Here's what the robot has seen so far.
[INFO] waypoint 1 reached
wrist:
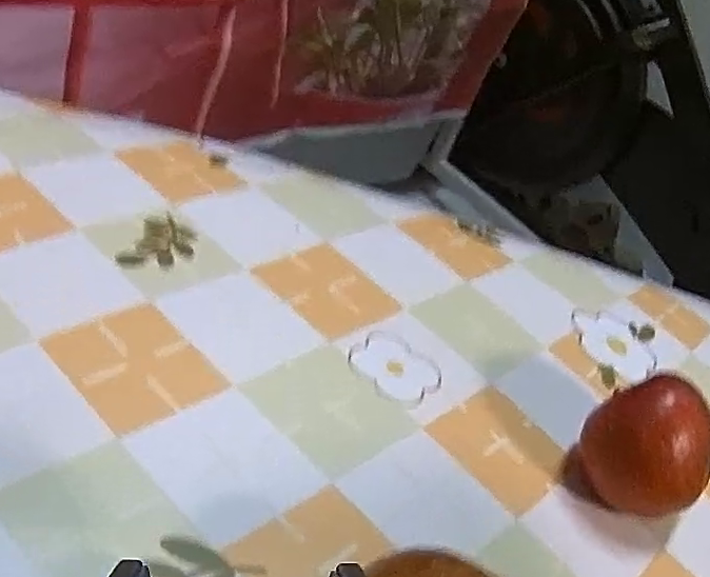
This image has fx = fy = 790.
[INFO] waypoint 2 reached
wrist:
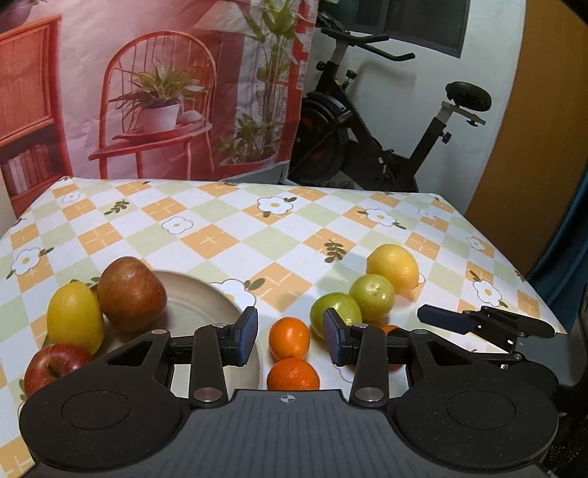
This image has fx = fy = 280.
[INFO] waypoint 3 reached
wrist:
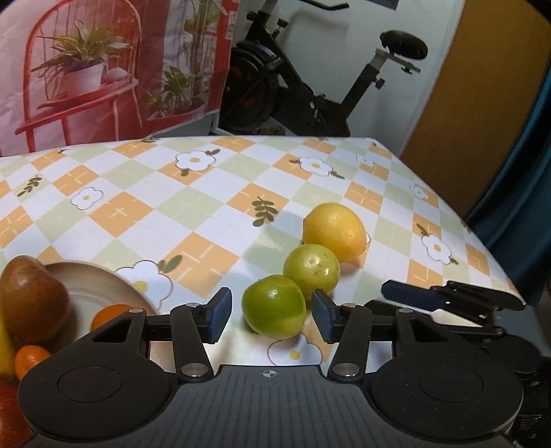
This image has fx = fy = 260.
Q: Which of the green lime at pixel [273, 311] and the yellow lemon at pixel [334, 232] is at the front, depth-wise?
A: The green lime.
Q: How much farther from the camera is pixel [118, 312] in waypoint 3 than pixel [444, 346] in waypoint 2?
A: 6 centimetres.
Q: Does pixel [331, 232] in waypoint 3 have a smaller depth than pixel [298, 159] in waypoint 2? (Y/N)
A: Y.
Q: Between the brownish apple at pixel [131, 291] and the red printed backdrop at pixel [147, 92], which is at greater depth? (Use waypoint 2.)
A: The red printed backdrop.
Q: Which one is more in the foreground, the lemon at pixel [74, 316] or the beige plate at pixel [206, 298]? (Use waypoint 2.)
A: The lemon.
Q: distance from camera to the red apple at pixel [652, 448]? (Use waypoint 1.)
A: 30 centimetres.
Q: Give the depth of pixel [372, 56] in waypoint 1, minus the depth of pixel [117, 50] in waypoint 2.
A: 61 centimetres.
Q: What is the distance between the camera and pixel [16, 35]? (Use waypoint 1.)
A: 68 centimetres.
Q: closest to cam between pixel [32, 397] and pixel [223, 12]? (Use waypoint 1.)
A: Pixel [32, 397].
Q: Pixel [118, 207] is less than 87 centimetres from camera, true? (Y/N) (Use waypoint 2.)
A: Y.
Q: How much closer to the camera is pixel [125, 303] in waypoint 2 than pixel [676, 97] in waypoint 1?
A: 104 centimetres.
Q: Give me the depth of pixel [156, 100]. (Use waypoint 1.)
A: 87 centimetres.
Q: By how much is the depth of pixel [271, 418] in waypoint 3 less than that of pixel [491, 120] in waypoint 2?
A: 90 centimetres.
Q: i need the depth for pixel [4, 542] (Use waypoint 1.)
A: 21 centimetres.
